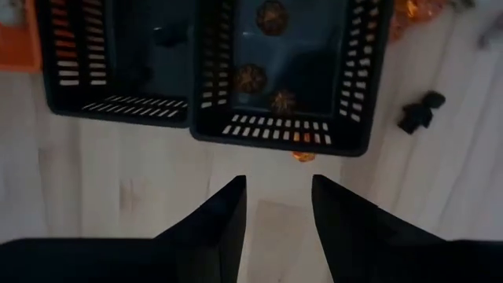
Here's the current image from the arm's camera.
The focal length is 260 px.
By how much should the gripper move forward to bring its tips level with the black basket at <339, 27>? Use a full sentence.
Along the tool axis, the black basket at <339, 27> sits beyond the tool tip by 11.0 centimetres.
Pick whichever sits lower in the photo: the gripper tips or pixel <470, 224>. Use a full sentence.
In the photo, pixel <470, 224> appears lower than the gripper tips.
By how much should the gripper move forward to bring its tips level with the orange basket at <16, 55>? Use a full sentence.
Along the tool axis, the orange basket at <16, 55> sits beyond the tool tip by 9.8 centimetres.
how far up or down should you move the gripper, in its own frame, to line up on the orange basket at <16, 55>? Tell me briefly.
It's 5.1 centimetres up in the gripper's frame.
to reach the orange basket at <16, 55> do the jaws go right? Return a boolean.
false
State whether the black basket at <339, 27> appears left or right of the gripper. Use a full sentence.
In this image, the black basket at <339, 27> sits on the gripper's right.
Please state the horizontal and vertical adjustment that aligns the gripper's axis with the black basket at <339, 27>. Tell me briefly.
Move 5.3 centimetres right and 7.0 centimetres up.
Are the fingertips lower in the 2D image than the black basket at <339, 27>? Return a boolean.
True.
